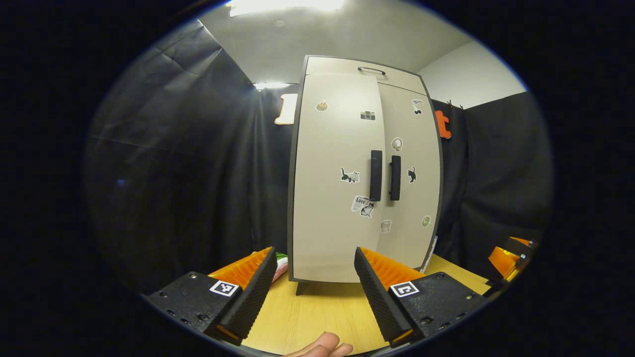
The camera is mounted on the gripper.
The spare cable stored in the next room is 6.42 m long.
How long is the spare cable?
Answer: The spare cable is 6.42 m long.
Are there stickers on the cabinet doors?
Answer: Yes, several.
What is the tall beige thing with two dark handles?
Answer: A cabinet.
How far away does the spot at pixel [263, 219] sit from the point where this was shot (cm)? Answer in a sentence.
Answer: The distance from the camera to the spot at pixel [263, 219] is 105 centimeters.
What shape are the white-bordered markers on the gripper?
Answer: Square.
